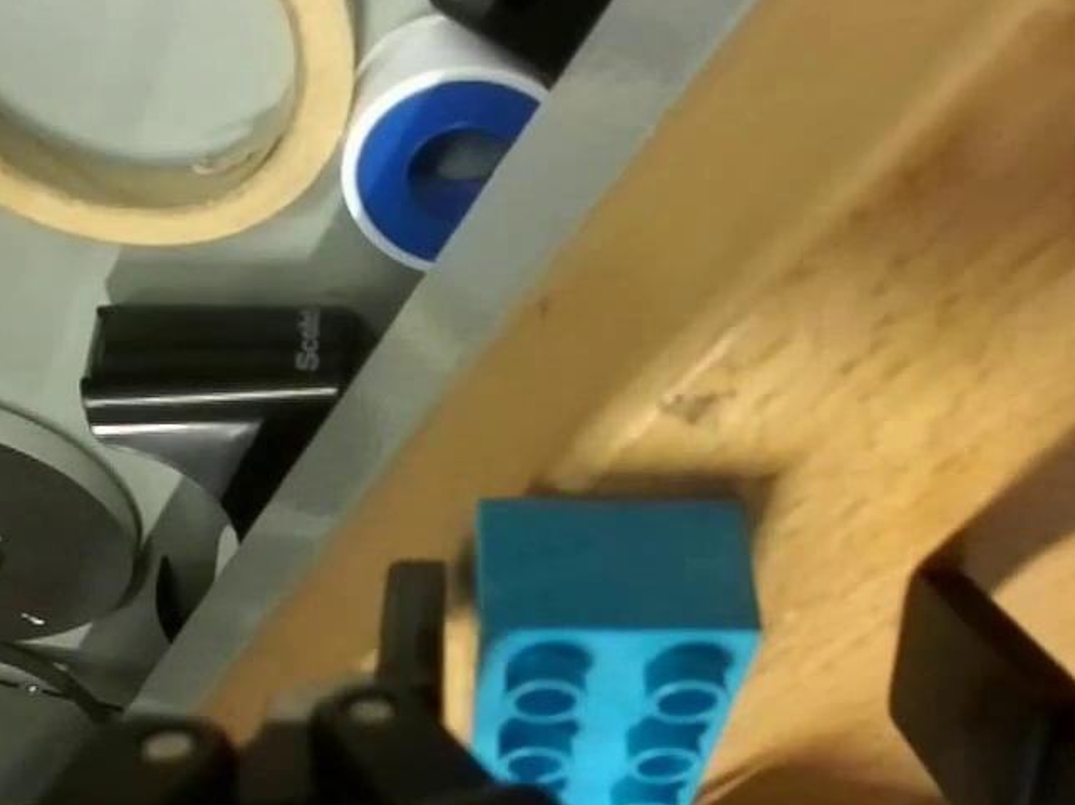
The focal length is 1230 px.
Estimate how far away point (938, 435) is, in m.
0.142
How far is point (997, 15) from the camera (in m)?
0.101
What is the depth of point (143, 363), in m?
0.336
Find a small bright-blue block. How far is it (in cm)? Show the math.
Position in the image: (614, 579)
Edge pixels: (477, 685), (739, 688)
Apparent size = √((739 - 477)² + (688 - 685)²) = 262 px
Actual size ≈ 3.1 cm
Distance from the camera = focal length × actual size / apparent size = 1230 × 3.1 / 262 = 14.6 cm
